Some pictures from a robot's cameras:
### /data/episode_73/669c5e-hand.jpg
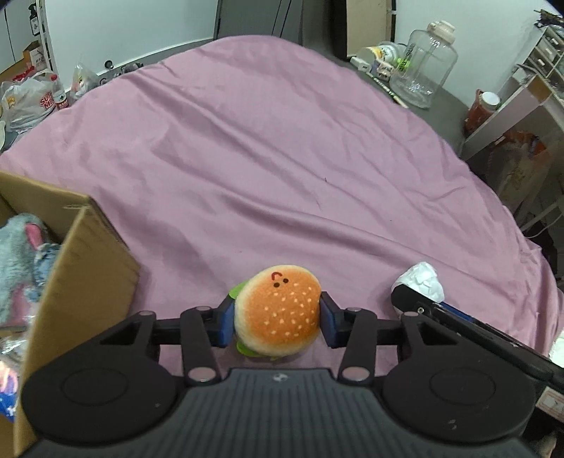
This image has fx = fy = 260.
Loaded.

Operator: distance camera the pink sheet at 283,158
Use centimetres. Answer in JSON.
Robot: {"answer_cm": 25}
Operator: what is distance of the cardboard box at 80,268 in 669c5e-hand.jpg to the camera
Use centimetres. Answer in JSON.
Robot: {"answer_cm": 10}
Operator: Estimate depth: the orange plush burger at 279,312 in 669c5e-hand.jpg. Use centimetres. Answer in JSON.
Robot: {"answer_cm": 12}
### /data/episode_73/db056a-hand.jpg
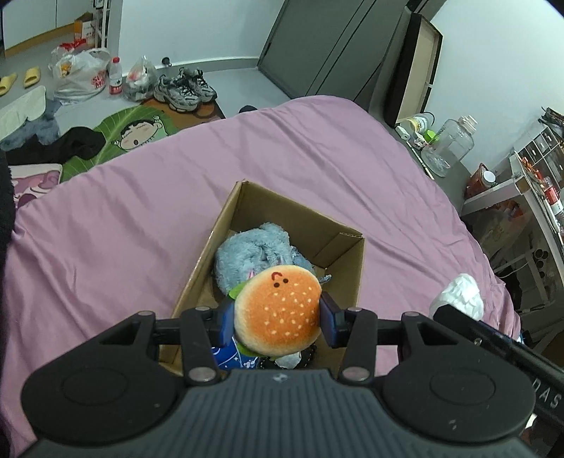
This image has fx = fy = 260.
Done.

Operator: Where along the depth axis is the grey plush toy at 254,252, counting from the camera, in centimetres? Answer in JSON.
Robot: {"answer_cm": 25}
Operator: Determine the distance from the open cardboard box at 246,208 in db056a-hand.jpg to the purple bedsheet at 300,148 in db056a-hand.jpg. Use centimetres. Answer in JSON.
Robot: {"answer_cm": 21}
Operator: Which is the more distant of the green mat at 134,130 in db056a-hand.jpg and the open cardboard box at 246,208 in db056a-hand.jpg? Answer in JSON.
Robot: {"answer": "green mat"}
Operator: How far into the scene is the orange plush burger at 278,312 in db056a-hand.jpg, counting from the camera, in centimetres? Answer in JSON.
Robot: {"answer_cm": 12}
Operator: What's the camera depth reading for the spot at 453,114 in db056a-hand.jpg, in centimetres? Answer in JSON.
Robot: {"answer_cm": 80}
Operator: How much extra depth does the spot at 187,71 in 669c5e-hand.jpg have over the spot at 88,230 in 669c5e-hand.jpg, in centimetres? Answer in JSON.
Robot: {"answer_cm": 20}
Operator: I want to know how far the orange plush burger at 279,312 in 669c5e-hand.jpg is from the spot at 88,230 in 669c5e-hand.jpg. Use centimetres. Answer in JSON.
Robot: {"answer_cm": 10}
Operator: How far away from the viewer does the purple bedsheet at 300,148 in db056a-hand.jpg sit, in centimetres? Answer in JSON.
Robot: {"answer_cm": 44}
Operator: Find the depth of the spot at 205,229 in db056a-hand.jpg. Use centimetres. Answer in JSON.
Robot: {"answer_cm": 31}
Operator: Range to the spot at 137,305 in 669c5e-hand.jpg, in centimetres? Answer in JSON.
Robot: {"answer_cm": 16}
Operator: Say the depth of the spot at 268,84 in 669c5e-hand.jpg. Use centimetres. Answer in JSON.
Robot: {"answer_cm": 31}
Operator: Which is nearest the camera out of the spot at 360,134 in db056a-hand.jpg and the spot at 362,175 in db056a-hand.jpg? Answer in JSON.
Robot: {"answer": "spot at 362,175 in db056a-hand.jpg"}
